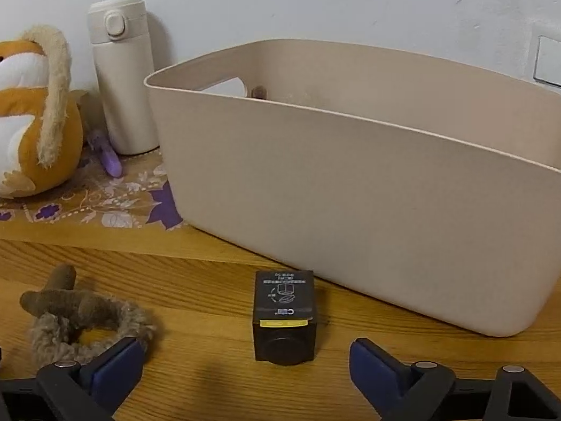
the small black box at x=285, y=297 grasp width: 3.1 cm
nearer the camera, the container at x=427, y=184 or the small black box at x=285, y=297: the container
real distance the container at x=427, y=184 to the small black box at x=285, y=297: 9.1 cm
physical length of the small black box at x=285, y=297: 5.1 cm
